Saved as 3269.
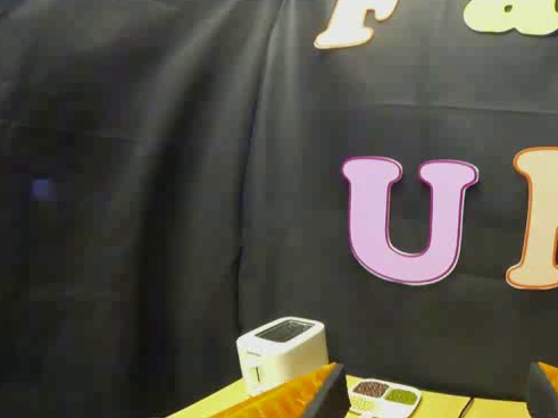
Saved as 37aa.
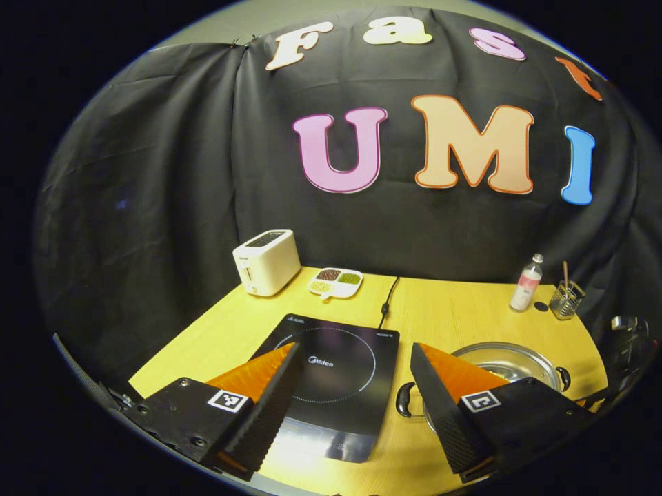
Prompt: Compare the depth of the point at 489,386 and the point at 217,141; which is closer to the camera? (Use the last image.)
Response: the point at 489,386

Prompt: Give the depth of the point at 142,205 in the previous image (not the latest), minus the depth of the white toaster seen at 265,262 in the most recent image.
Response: 253 millimeters

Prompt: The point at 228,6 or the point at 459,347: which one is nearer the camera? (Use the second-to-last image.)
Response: the point at 459,347

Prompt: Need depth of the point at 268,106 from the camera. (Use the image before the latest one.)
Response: about 995 millimeters

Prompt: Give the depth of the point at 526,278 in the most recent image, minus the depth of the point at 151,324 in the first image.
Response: -454 millimeters

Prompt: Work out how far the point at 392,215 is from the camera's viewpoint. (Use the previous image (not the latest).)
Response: about 752 millimeters

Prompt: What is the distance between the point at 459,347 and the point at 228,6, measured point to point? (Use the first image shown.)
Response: about 1205 millimeters

